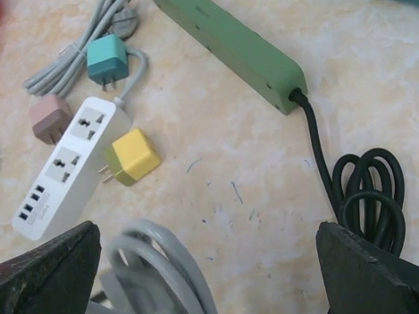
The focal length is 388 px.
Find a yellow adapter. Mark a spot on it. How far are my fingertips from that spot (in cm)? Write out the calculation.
Where the fingertips would meet: at (210, 228), depth ~ 14.9 cm
Yellow adapter: at (131, 156), depth ~ 36.9 cm
Ahead = object depth - fingertip depth = 36.9 - 14.9 = 22.0 cm
Right of the fingertips ~ -8.1 cm
Down from the fingertips ~ -3.9 cm
Total distance = sqrt(ahead**2 + right**2 + down**2) = sqrt(22.0**2 + (-8.1)**2 + (-3.9)**2) = 23.8 cm
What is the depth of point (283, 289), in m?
0.299
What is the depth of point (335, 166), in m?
0.304
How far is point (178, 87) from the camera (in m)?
0.418
